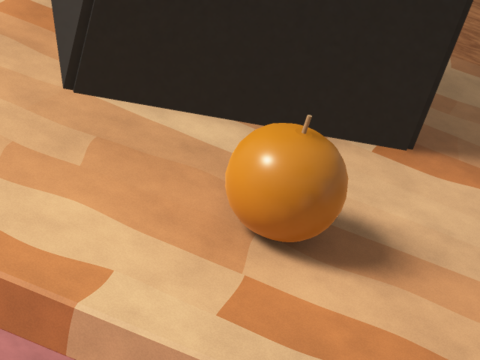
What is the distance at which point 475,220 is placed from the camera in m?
0.65

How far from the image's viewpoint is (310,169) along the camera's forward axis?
1.712 ft

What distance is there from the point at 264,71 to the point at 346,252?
0.514 feet

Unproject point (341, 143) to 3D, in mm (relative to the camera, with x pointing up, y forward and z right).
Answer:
(25, 701, 70)

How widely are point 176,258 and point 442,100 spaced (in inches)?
15.74

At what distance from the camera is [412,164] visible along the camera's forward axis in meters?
0.70

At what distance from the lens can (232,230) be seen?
1.811 feet

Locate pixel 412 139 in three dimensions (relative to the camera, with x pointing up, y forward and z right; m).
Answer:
(0.028, 0.724, 0.122)

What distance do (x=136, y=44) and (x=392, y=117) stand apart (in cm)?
18.7

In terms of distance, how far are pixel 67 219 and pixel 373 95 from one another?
0.27m

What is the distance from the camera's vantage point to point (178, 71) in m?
0.66

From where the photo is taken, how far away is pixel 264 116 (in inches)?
27.01

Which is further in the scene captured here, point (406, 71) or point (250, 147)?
point (406, 71)

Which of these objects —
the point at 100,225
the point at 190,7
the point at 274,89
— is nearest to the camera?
the point at 100,225

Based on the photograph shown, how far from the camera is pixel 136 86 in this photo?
656 millimetres

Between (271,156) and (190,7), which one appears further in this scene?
(190,7)

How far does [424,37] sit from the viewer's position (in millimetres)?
681

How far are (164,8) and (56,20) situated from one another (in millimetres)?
132

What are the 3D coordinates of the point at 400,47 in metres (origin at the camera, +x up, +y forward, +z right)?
(0.088, 0.681, 0.107)

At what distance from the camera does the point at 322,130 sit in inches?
27.58

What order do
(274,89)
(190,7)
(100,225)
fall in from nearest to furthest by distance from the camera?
(100,225), (190,7), (274,89)

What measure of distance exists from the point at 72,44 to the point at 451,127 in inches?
12.23
